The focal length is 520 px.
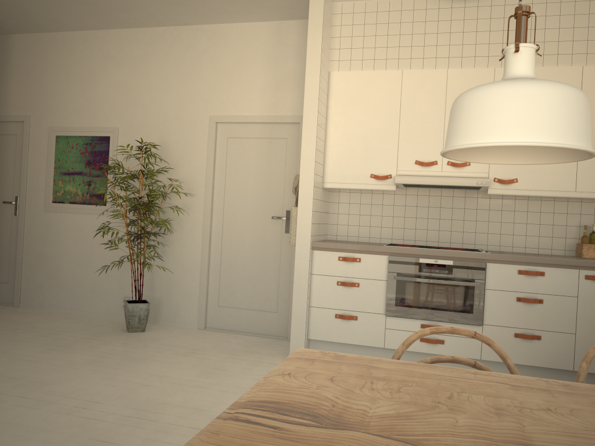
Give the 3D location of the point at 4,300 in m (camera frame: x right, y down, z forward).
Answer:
(-3.14, 0.87, 5.53)

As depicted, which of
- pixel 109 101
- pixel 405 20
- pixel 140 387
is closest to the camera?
pixel 140 387

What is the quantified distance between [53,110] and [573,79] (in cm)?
483

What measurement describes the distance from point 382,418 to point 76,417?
2.30 m

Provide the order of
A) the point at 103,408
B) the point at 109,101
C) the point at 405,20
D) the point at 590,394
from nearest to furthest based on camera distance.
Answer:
the point at 590,394, the point at 103,408, the point at 405,20, the point at 109,101

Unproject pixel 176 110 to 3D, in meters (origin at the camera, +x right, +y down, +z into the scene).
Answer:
(-1.17, -1.05, 4.98)

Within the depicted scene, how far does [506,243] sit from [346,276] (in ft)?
4.45

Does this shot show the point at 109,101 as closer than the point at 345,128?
No

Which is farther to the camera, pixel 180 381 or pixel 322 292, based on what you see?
pixel 322 292

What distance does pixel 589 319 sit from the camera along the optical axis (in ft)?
11.5

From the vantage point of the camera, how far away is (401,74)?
4.08m

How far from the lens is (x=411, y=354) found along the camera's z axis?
386 cm

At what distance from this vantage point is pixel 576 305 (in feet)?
11.6

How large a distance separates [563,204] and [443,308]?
1.33 metres

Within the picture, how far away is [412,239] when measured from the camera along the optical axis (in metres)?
4.37

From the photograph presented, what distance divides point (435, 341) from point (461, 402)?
2860 millimetres

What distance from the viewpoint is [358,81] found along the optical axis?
164 inches

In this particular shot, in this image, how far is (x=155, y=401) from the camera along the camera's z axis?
298 cm

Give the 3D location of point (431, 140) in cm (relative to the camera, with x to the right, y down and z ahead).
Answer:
(104, -62, 401)

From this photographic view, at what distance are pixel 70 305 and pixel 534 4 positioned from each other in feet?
16.4

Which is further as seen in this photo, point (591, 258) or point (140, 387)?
point (591, 258)

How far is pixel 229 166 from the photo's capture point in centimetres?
486

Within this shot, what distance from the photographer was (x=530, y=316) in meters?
3.60
